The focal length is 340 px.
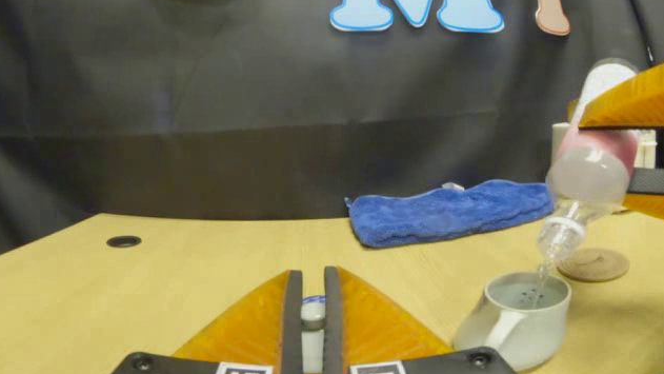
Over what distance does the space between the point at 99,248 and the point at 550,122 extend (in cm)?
95.6

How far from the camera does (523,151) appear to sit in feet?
2.242

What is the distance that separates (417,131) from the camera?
0.643 meters

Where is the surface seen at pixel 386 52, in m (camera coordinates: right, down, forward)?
(0.111, -0.291, 0.596)

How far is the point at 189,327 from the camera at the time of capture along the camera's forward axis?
0.270 metres

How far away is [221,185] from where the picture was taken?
2.014 ft

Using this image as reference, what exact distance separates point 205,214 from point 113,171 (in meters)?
0.213

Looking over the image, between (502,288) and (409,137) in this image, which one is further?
(409,137)

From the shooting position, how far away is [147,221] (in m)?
0.590

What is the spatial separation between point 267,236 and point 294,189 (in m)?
0.128

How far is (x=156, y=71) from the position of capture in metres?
0.523

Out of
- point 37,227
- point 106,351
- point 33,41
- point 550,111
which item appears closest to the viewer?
point 106,351

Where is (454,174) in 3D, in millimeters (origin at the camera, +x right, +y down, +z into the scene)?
(257, -22, 679)

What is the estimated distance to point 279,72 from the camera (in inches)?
22.58

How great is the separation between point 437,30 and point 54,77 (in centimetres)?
80.1

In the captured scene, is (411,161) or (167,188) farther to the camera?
(411,161)

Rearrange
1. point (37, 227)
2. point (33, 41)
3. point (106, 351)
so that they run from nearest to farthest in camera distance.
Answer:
1. point (106, 351)
2. point (33, 41)
3. point (37, 227)

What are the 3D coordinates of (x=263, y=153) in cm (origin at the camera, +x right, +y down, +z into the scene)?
(-12.6, -6.9, 60.8)

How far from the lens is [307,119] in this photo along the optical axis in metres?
0.605

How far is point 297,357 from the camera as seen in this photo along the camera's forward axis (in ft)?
0.277

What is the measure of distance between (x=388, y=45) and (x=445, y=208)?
36.5cm

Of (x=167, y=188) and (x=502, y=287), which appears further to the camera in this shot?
(x=167, y=188)

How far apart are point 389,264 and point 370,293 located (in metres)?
0.322
